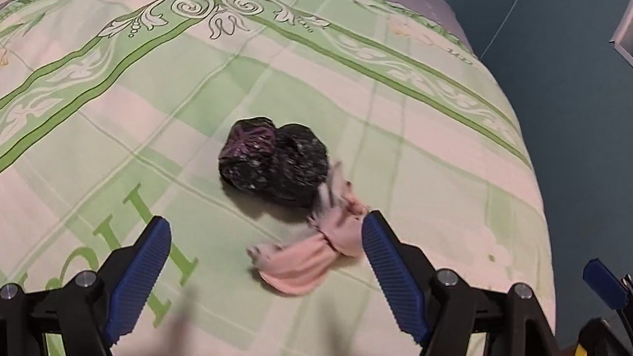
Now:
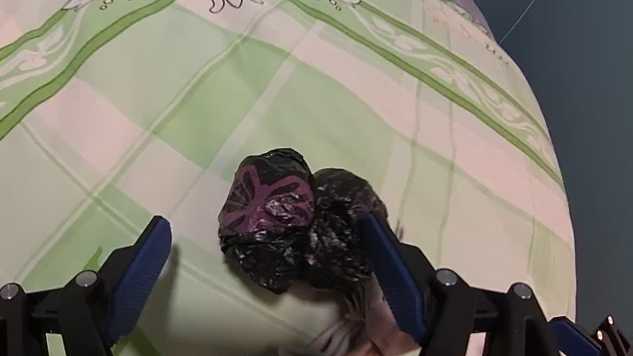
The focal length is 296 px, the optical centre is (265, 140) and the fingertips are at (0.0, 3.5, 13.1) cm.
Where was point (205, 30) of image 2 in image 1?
[207, 51]
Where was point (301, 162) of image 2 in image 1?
[269, 122]
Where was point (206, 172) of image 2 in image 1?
[210, 139]
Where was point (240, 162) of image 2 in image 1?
[232, 127]
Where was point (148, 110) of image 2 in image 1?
[170, 103]
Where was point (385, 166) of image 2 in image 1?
[339, 137]
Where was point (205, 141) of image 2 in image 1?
[209, 120]
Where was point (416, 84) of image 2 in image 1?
[372, 83]
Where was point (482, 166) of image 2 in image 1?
[432, 141]
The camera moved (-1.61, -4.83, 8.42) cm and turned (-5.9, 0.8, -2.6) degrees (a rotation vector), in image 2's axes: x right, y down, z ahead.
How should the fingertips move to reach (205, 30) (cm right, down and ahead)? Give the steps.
Same point in image 1: (207, 51)
Lens distortion: too large to triangulate
Estimated depth ≈ 23.6 cm
Right of the camera ≈ -5.2 cm
Down from the camera ≈ -9.4 cm
From the fingertips = (right, down, depth) − fingertips = (-5.2, -9.4, 23.6) − (0.0, 3.5, 13.1) = (-5.2, -12.9, 10.5) cm
Is that point where the fingertips would close? no
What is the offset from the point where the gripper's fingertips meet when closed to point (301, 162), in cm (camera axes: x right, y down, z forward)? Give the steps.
Same point in image 1: (269, 122)
Lens distortion: small
Corrected for the turn = (269, 122) rotated by (5.9, -0.8, 2.6) degrees = (266, 91)
Parallax in y = 91 − 162 = -71 px
Pixels from centre = 91 − 140 = -49 px
Depth = (focal length × move down − pixels from centre × move ahead) ÷ parallax = (296 × (-4.83) − (-49) × 8.42) ÷ (-71) = (-1429.68 − (-412.58)) ÷ (-71) = -1017.1 ÷ (-71) = 14.3 cm
Right of the camera = (x − centre x) × depth ÷ focal length = (301 − 265) × 14.3 ÷ 296 = 1.7 cm
Down from the camera = (y − centre y) × depth ÷ focal length = (162 − 140) × 14.3 ÷ 296 = 1.1 cm
From the fingertips = (right, down, depth) − fingertips = (1.7, 1.1, 14.3) − (0.0, 3.5, 13.1) = (1.7, -2.4, 1.2) cm
Is that point where the fingertips would close? no
